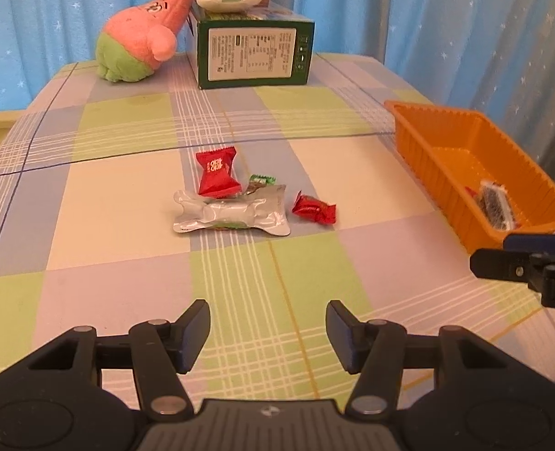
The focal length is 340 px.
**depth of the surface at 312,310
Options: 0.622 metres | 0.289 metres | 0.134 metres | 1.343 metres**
0.289 metres

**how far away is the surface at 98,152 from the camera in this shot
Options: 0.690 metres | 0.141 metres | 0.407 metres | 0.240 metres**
0.407 metres

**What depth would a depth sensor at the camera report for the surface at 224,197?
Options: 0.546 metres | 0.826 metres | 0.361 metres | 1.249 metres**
0.361 metres

